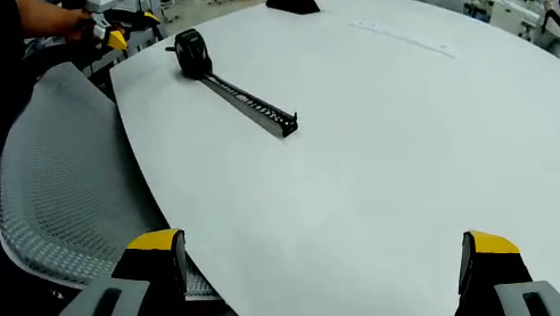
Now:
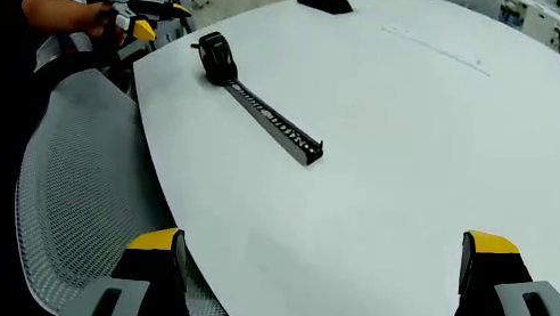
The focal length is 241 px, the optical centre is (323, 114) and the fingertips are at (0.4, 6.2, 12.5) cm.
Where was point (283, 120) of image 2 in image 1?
[258, 101]
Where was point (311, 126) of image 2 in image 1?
[285, 106]
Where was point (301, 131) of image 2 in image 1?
[275, 108]
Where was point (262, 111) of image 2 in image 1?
[237, 96]
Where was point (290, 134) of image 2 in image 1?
[266, 111]
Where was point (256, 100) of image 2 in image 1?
[231, 88]
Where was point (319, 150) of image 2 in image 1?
[294, 123]
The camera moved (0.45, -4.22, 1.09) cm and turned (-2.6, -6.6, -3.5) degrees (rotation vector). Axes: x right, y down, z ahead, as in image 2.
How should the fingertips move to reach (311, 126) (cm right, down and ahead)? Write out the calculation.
In image 1: (285, 106)
Lens distortion: small
Corrected for the turn = (285, 106) rotated by (2.6, 6.6, 3.5) degrees = (314, 94)
Disparity in y = 94 - 126 = -32 px
Pixels from centre = 94 - 114 = -20 px
Depth = (focal length · move down - pixels from centre · move ahead) / disparity = (241 · (-4.22) - (-20) · 1.09) / (-32) = (-1017.02 - (-21.8)) / (-32) = -995.22 / (-32) = 31.1 cm
Right of the camera ≈ -1.6 cm
Down from the camera ≈ 1.4 cm
Offset = (right, down, depth) - fingertips = (-1.6, 1.4, 31.1) - (0.4, 6.2, 12.5) = (-2.0, -4.8, 18.6) cm
Is that point where the fingertips would close? no
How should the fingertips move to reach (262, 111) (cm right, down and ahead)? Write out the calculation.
In image 1: (237, 96)
Lens distortion: small
Corrected for the turn = (237, 96) rotated by (2.6, 6.6, 3.5) degrees = (268, 81)
Disparity in y = 81 - 111 = -30 px
Pixels from centre = 81 - 114 = -33 px
Depth = (focal length · move down - pixels from centre · move ahead) / disparity = (241 · (-4.22) - (-33) · 1.09) / (-30) = (-1017.02 - (-35.97)) / (-30) = -981.05 / (-30) = 32.7 cm
Right of the camera ≈ -8.5 cm
Down from the camera ≈ -0.5 cm
Offset = (right, down, depth) - fingertips = (-8.5, -0.5, 32.7) - (0.4, 6.2, 12.5) = (-8.9, -6.7, 20.2) cm
Is that point where the fingertips would close? no
